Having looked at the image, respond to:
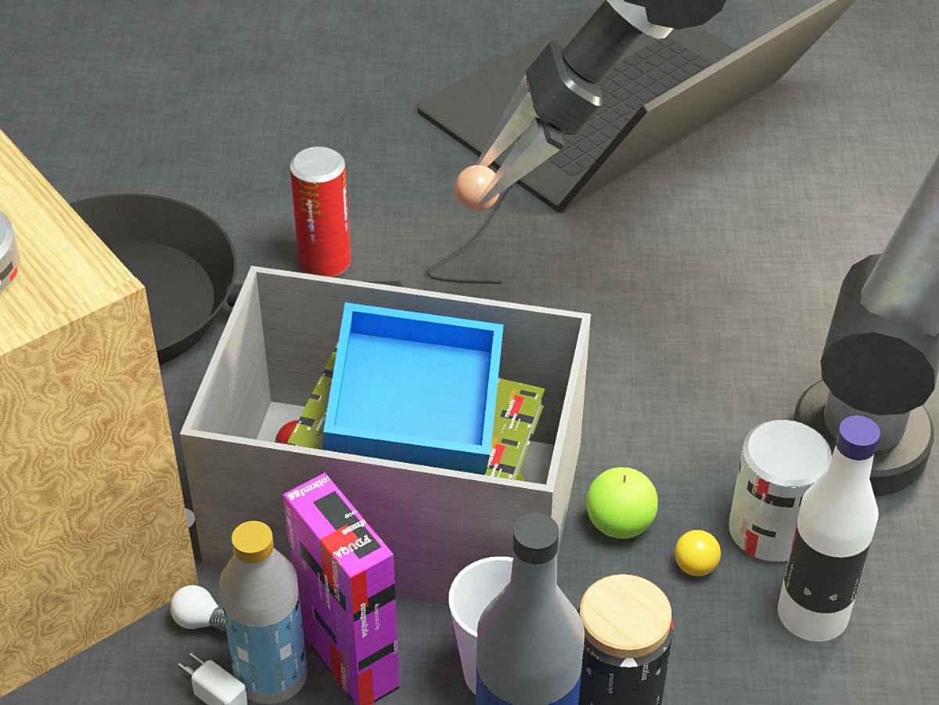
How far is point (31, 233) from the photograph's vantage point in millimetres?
1238

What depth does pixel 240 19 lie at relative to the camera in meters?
2.033

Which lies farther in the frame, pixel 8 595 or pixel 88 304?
pixel 8 595

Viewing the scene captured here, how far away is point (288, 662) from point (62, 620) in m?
0.188

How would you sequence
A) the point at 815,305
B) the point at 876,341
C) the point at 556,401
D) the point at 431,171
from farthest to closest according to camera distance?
the point at 431,171, the point at 815,305, the point at 556,401, the point at 876,341

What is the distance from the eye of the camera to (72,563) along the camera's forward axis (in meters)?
1.327

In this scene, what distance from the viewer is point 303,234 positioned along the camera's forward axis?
5.505ft

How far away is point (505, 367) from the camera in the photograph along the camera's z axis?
149.9cm

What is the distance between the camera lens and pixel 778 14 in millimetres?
2047

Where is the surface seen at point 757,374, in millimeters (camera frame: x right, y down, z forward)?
(277, 21, 1628)

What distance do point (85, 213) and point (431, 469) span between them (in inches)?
23.58

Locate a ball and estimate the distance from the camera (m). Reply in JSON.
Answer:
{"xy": [474, 186], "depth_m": 1.481}

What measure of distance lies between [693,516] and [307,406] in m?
0.358

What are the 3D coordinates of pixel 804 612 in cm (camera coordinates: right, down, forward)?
(27.5, 21.4, 139.2)

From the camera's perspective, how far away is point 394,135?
1.880 metres

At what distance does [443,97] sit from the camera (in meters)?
1.909

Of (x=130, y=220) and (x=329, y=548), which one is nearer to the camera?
(x=329, y=548)

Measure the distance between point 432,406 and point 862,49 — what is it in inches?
34.16

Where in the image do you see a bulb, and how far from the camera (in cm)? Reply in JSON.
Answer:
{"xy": [196, 609], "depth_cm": 139.5}
